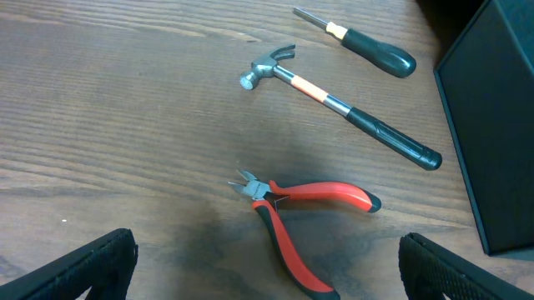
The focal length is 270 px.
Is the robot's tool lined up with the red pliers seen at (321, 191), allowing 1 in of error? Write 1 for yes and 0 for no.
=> 0
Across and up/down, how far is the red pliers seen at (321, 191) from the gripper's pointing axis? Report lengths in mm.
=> 38 mm right, 39 mm down
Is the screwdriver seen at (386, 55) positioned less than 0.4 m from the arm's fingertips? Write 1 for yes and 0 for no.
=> 1
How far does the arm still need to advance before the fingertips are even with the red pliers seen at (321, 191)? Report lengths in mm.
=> 91 mm
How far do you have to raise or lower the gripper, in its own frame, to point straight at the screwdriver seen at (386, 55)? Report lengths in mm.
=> 40 mm up
